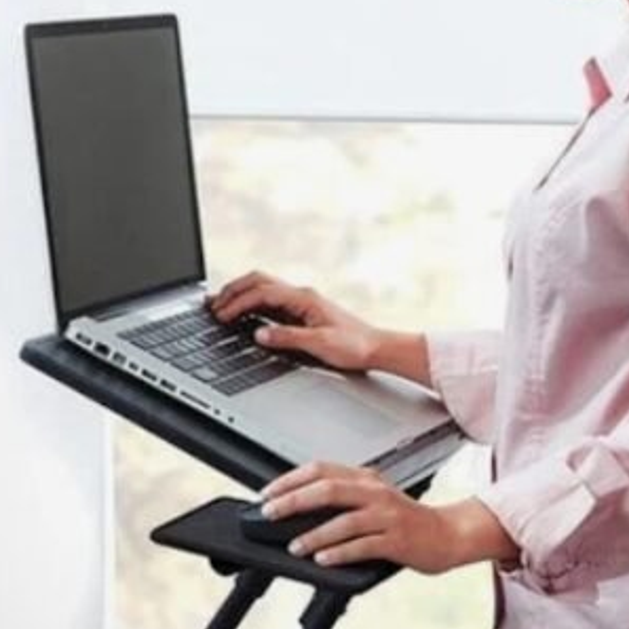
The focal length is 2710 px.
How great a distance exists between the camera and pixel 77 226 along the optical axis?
220 centimetres

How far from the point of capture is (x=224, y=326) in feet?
7.71

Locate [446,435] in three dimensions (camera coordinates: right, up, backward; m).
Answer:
(0.11, -0.10, -2.33)

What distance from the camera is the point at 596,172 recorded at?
1923 mm

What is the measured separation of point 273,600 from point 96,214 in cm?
202

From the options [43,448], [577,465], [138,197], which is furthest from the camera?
[43,448]

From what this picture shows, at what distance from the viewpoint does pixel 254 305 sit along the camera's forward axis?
2384 millimetres

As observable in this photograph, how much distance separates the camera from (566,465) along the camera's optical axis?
1.87 m

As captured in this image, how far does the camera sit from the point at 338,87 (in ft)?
11.8

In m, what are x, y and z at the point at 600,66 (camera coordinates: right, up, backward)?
(0.21, 0.19, -2.03)

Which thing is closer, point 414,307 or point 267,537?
point 267,537

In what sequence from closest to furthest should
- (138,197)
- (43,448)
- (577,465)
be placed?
(577,465)
(138,197)
(43,448)

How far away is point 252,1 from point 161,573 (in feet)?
3.07

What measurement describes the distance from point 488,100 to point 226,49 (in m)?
0.36

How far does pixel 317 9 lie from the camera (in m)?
3.59

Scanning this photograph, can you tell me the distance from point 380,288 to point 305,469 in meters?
2.15

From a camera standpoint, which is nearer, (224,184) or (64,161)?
(64,161)

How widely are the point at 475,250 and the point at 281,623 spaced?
2.14ft

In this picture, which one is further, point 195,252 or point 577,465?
point 195,252

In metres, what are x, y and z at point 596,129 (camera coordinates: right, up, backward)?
(0.21, 0.13, -1.98)

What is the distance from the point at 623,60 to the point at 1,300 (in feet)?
5.17

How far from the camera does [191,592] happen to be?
13.5ft

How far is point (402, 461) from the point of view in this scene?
2.22 m
